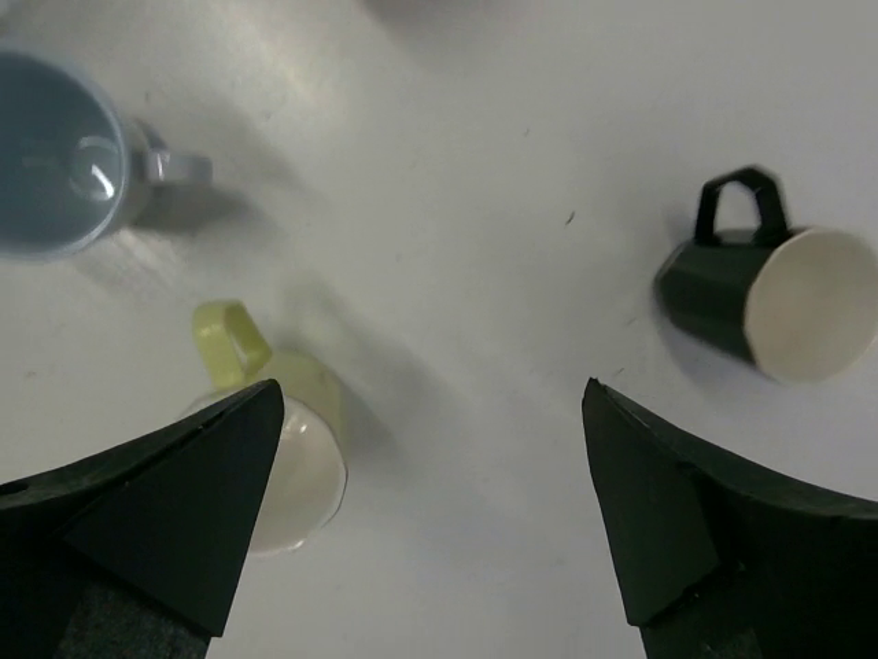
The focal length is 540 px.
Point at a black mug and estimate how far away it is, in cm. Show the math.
Position in the image: (782, 295)
Endpoints: (738, 356), (807, 228)
Span in pixels = sqrt((807 - 738)^2 + (356 - 228)^2) = 145 px
True span: about 7.2 cm
Distance = focal length * true span / span in pixels = 540 * 7.2 / 145 = 26.8 cm
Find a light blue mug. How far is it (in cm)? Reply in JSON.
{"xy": [80, 165], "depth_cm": 28.3}
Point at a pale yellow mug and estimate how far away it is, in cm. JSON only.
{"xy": [309, 472], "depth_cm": 25.6}
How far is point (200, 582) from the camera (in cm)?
10.2
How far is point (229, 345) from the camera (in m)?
0.242
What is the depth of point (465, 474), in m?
0.382
